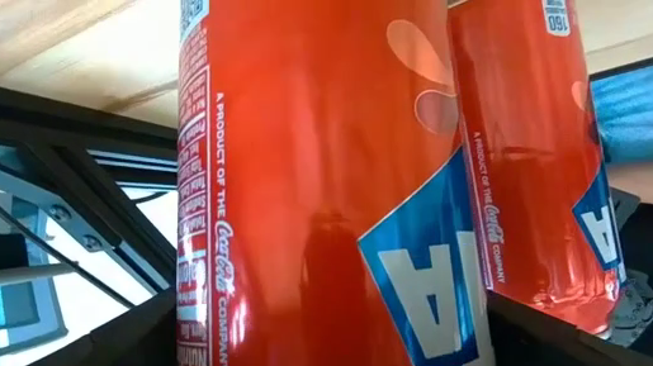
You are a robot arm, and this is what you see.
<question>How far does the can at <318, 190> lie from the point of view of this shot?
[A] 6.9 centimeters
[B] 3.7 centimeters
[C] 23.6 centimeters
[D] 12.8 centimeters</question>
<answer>[A] 6.9 centimeters</answer>
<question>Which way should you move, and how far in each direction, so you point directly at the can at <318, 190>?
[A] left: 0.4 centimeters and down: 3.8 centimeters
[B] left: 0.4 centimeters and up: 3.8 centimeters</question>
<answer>[B] left: 0.4 centimeters and up: 3.8 centimeters</answer>
